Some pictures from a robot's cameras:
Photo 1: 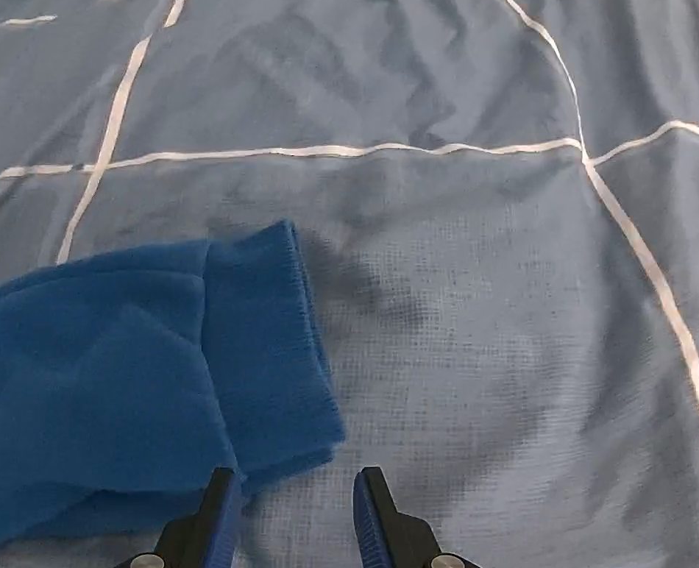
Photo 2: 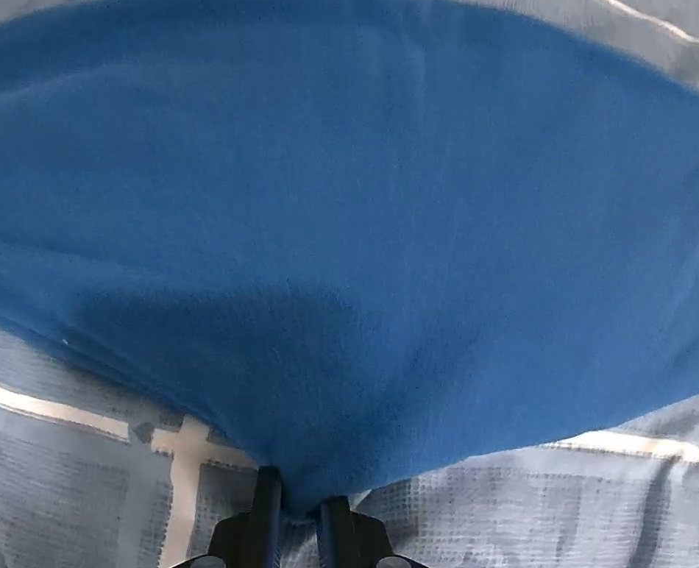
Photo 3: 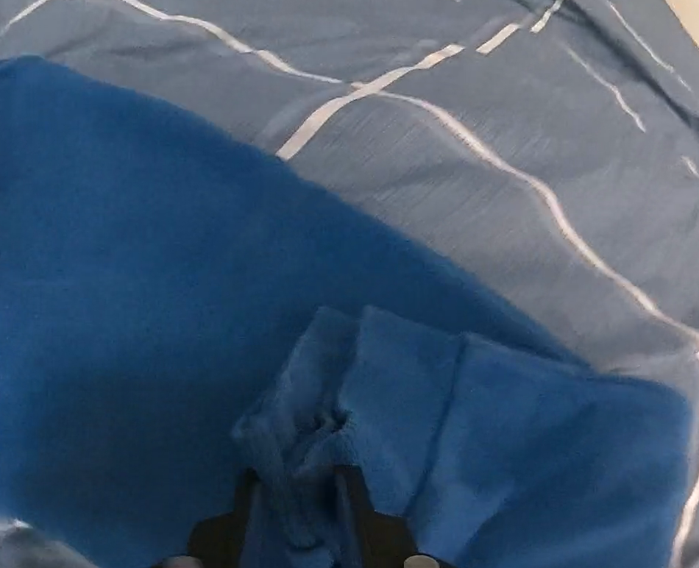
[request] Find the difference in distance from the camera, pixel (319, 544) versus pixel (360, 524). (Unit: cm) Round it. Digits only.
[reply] 3
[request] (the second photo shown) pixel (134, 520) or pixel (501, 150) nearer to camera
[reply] pixel (134, 520)
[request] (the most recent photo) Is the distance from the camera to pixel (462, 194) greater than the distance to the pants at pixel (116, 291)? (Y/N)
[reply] Y
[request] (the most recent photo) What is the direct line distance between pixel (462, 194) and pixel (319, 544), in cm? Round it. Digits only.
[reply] 19
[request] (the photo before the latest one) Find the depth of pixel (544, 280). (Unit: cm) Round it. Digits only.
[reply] 14
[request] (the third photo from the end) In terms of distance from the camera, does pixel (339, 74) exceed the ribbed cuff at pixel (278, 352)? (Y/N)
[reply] Y
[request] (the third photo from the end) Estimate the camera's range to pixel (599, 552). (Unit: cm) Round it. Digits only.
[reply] 13
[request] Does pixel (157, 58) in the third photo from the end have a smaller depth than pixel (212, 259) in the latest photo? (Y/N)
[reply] N
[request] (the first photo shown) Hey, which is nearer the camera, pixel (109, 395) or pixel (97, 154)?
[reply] pixel (109, 395)
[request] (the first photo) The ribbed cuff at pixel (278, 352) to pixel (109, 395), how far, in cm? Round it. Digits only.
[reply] 6
